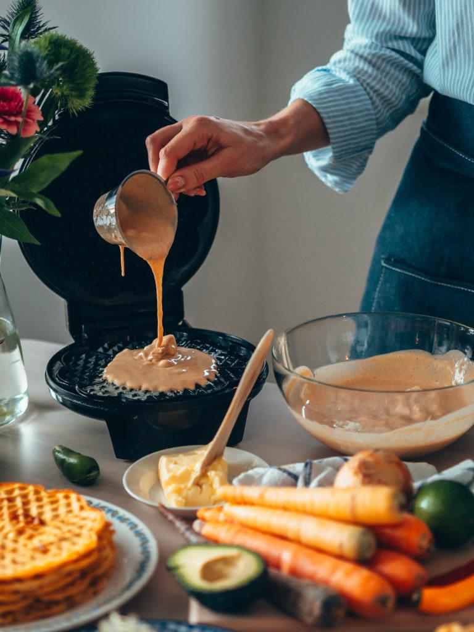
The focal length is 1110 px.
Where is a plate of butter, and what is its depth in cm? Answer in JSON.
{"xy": [179, 474], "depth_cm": 89.5}
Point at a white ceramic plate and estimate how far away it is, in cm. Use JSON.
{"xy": [151, 483], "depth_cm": 91.6}
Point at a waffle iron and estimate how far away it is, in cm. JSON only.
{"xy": [129, 296], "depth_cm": 122.5}
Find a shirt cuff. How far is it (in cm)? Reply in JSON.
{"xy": [340, 126], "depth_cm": 127.1}
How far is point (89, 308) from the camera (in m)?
1.190
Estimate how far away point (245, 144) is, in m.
1.173
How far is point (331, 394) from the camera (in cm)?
90.9
